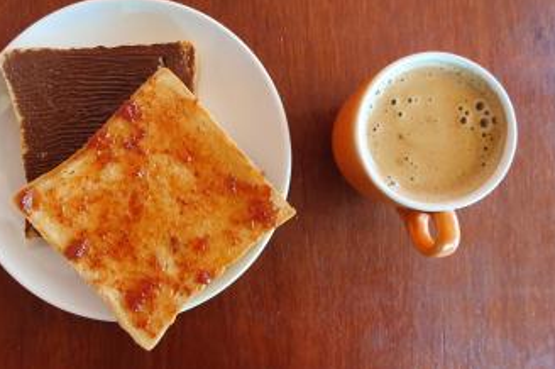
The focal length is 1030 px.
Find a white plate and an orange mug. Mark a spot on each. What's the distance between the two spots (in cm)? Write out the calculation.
White plate: at (115, 26), depth ≈ 55.7 cm
Orange mug: at (368, 170), depth ≈ 52.3 cm
Gap in the image plane ≈ 15.3 cm
Depth gap = 55.7 − 52.3 = 3.4 cm
Straight-line distance = √(gap in the image plane² + depth gap²) = √(15.3² + 3.4²) = 15.7 cm
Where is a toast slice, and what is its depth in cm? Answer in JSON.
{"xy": [153, 207], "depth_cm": 53.3}
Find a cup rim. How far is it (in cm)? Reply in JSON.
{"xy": [469, 70], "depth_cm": 52.7}
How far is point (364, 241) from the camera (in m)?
0.579
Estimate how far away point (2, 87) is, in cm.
54.8
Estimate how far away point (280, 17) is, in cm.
58.0
